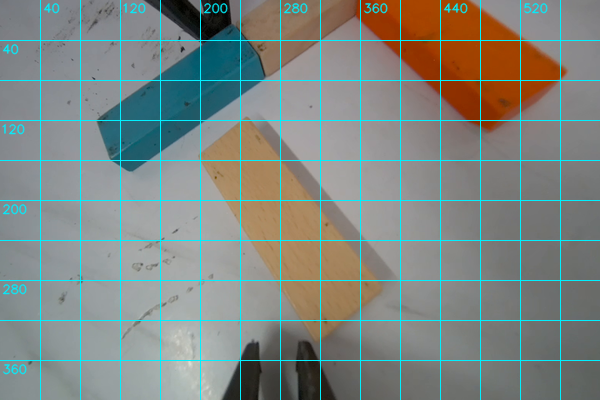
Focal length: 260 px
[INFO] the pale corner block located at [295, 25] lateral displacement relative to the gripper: 0.008 metres to the right
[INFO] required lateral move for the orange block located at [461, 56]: right
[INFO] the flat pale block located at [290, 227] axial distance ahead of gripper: 0.024 metres
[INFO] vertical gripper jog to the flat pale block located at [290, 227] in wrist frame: 0.039 metres up
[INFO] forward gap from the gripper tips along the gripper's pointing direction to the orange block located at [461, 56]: 0.059 metres
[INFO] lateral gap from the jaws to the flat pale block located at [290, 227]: 0.005 metres to the right
